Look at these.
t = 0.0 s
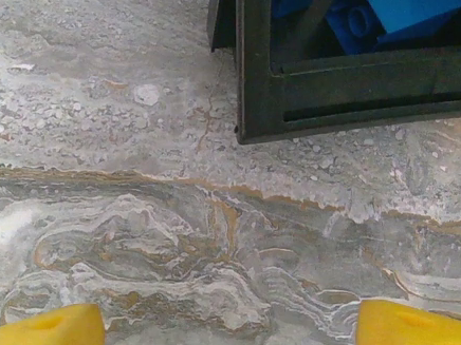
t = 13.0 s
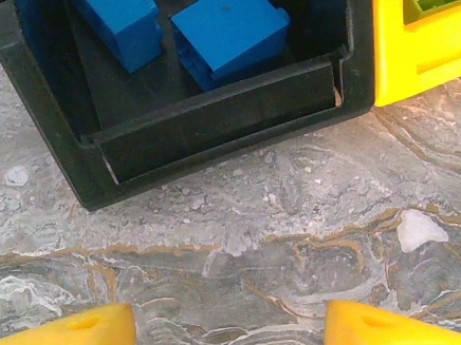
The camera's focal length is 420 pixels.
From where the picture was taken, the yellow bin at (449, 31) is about 16.0 centimeters away.
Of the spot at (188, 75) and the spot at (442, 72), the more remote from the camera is the spot at (188, 75).
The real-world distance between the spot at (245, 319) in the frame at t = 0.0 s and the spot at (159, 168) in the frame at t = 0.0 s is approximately 6.9 centimeters.
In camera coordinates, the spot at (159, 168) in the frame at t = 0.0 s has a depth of 17.0 centimeters.
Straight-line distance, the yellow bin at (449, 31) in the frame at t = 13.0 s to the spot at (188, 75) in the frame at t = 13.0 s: 11.2 centimeters.
